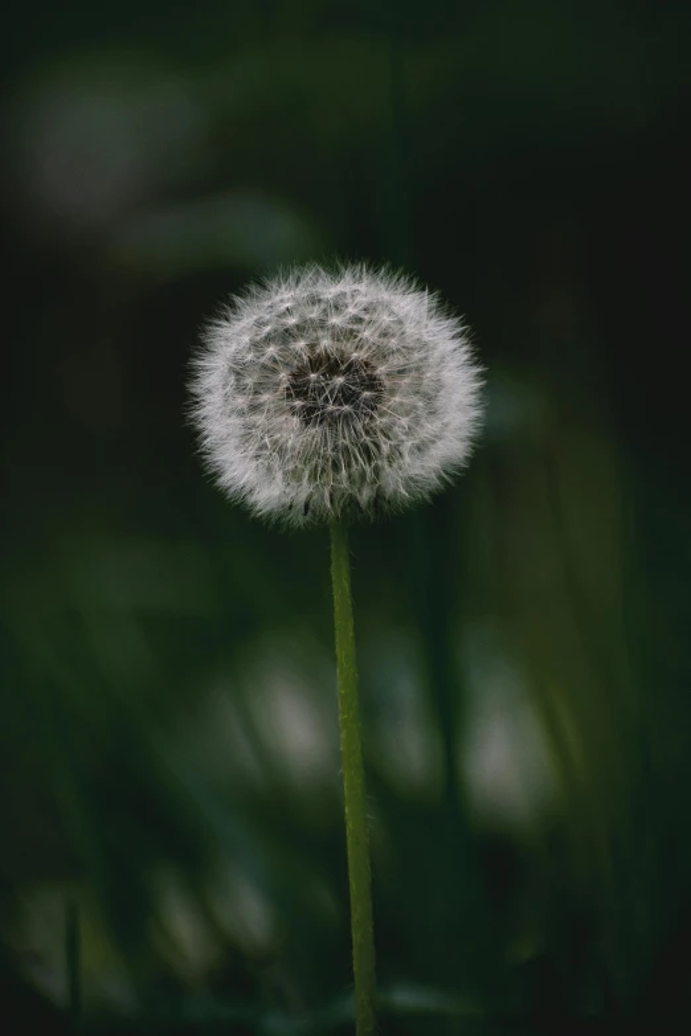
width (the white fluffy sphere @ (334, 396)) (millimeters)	46
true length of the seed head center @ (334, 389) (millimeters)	15
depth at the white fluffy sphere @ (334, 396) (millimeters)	236
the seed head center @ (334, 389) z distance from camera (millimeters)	235
